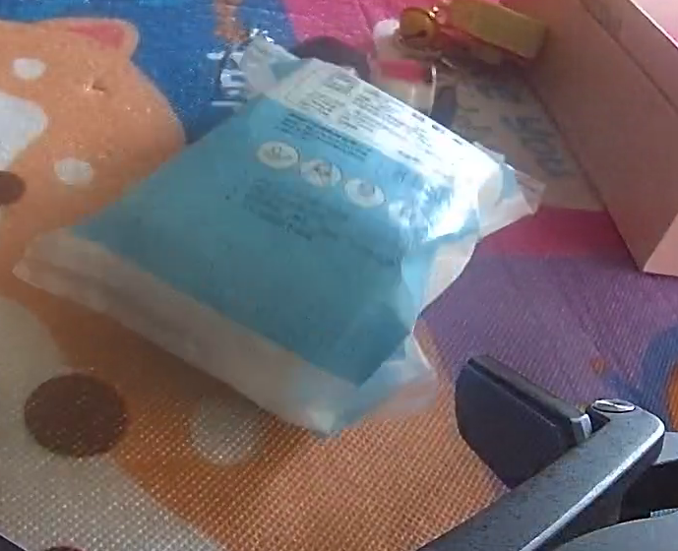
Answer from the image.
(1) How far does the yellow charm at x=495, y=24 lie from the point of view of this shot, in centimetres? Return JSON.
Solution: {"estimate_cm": 31.7}
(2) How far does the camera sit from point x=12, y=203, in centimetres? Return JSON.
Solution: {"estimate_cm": 19.2}
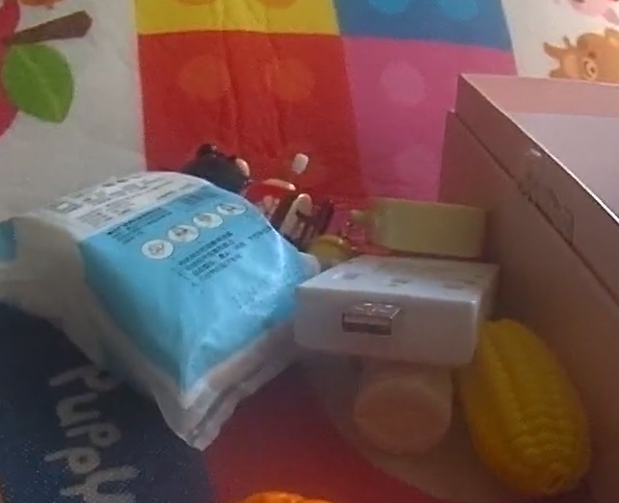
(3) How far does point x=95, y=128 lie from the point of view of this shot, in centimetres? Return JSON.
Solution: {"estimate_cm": 30.1}
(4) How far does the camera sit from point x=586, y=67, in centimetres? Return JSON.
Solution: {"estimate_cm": 39.6}
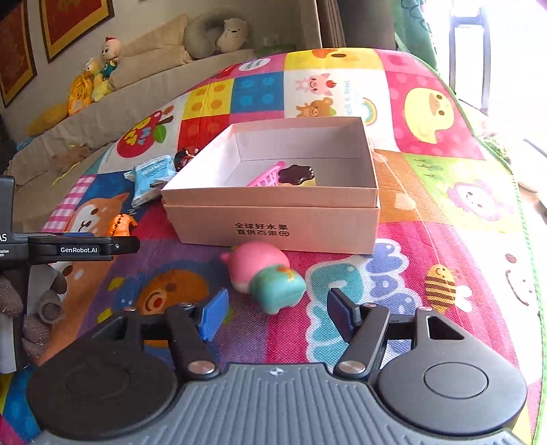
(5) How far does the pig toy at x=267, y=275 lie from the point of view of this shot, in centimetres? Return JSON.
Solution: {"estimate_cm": 17.4}
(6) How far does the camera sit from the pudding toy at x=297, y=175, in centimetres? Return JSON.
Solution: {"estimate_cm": 25.8}
